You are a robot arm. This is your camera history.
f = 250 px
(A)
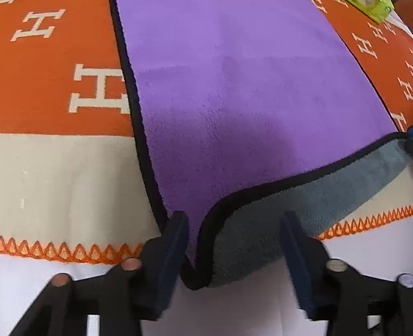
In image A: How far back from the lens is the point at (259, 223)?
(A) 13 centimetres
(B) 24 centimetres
A
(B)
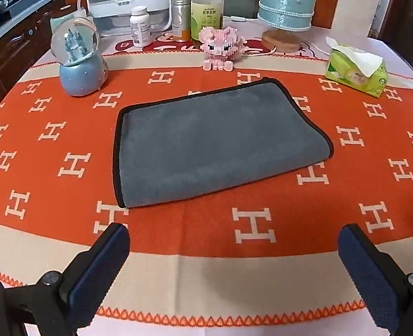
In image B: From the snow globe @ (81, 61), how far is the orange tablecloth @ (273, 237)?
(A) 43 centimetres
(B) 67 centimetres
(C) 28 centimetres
A
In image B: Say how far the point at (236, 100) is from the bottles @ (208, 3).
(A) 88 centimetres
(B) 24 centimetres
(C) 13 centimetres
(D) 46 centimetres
B
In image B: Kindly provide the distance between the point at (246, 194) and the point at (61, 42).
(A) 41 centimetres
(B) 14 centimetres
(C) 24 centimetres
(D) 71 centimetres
A
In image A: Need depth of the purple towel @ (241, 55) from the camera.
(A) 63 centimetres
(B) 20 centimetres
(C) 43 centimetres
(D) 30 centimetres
B
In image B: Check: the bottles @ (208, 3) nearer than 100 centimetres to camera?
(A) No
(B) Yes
B
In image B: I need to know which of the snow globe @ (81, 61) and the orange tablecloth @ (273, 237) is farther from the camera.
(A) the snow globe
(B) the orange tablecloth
A
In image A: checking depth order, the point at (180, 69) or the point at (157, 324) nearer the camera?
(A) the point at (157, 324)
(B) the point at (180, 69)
A
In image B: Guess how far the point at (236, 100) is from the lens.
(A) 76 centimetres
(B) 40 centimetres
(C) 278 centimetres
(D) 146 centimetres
B
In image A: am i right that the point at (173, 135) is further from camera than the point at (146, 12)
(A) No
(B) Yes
A
